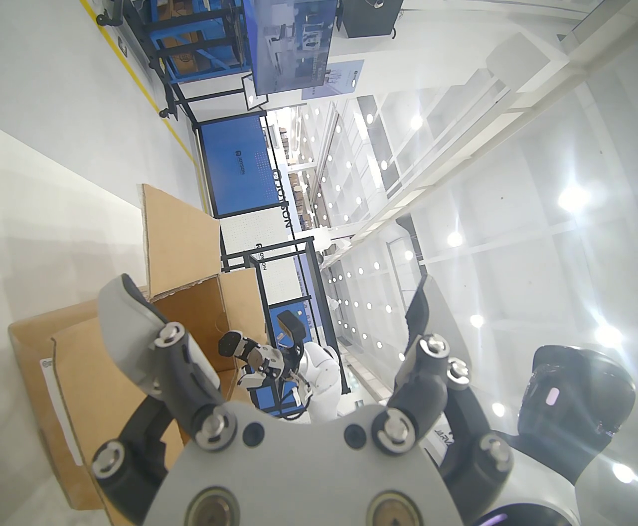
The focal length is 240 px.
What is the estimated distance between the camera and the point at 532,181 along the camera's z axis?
11.762 feet

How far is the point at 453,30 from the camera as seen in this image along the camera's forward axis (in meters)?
2.871

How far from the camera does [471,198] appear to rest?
14.031 feet

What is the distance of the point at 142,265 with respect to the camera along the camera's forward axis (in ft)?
1.698

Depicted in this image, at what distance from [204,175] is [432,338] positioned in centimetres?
385.6

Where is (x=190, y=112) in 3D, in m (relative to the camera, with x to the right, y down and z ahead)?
(-1.586, -2.145, 3.192)

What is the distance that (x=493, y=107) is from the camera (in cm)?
353.4

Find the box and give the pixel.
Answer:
(185, 248)

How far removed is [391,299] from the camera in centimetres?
596.4

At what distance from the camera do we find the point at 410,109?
448.4 cm

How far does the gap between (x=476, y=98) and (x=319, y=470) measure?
17.487 ft

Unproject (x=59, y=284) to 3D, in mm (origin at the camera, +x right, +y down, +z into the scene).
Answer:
(-329, 23, 299)

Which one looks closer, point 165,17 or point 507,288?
point 165,17

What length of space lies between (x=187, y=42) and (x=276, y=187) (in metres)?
1.815

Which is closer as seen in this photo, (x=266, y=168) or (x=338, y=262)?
(x=266, y=168)

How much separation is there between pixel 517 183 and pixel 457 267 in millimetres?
1692

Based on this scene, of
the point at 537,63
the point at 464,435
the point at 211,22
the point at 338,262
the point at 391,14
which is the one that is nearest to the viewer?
the point at 464,435

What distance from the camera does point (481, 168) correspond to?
162.29 inches
